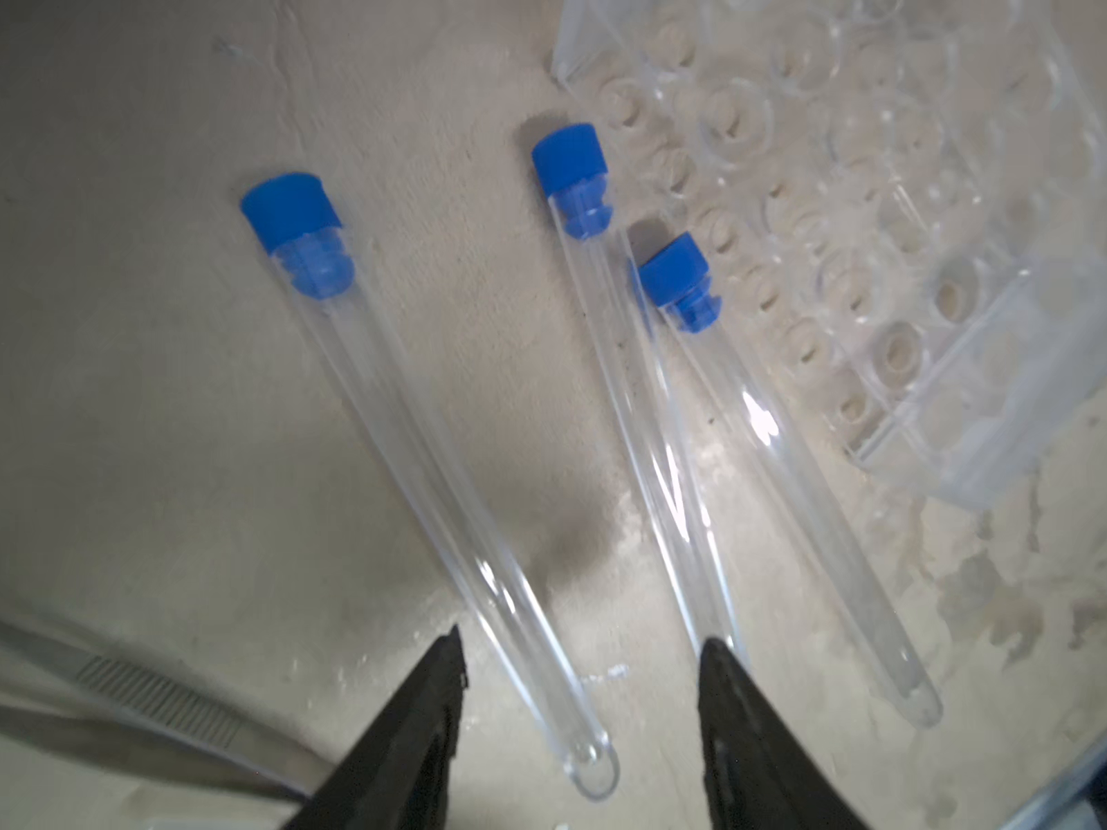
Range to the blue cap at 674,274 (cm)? 11.0 centimetres
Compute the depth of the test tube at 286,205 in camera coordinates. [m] 0.096 metres
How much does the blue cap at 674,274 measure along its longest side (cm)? 2.1 centimetres
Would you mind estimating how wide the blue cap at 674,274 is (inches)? 0.6 inches
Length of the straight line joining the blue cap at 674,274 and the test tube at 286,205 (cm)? 8.4 centimetres
